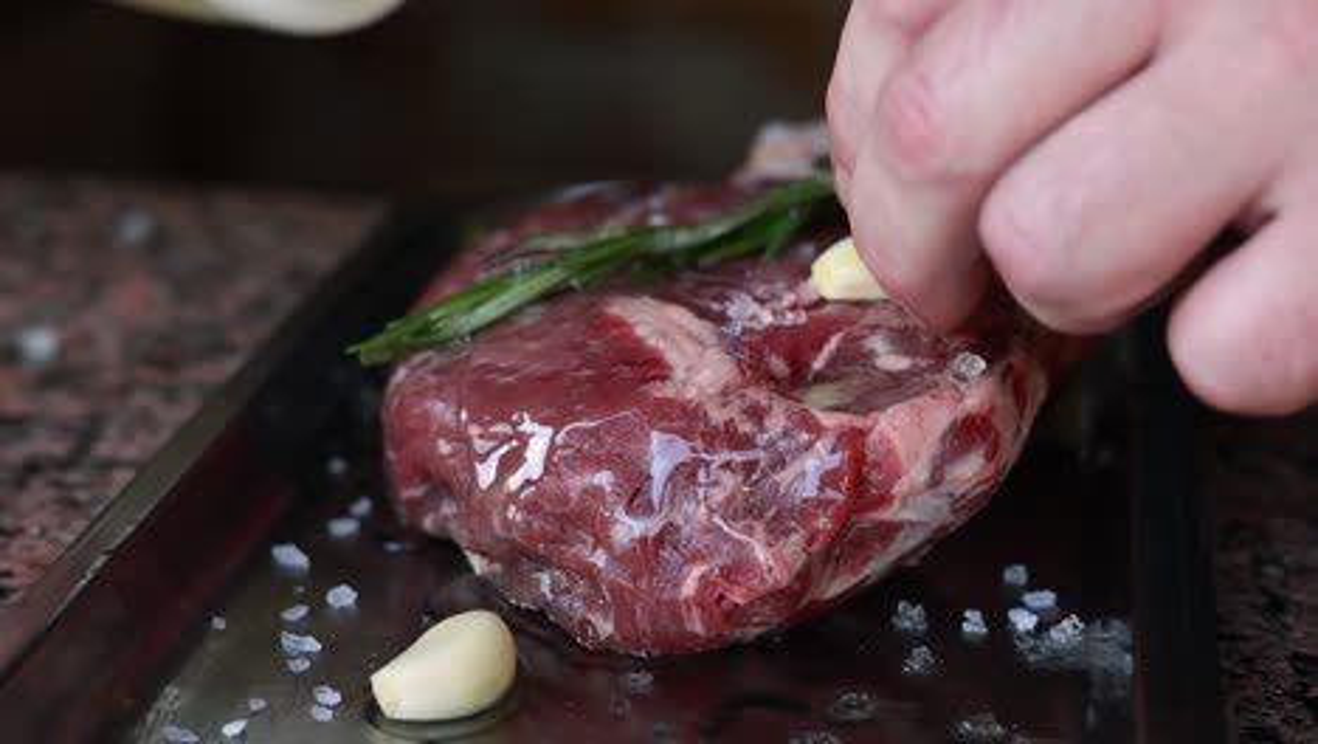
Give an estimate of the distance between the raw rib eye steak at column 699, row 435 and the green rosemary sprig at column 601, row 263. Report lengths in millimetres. 75 millimeters.
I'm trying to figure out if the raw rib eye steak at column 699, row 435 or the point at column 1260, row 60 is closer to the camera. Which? The point at column 1260, row 60.
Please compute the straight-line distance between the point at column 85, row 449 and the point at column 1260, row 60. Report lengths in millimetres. 316 millimeters.
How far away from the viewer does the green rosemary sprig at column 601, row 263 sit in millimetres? 611 millimeters.
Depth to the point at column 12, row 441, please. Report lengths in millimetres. 675 millimeters.
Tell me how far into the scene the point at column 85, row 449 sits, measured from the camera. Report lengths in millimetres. 672 millimeters.
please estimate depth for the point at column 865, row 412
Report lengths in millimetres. 550 millimeters.
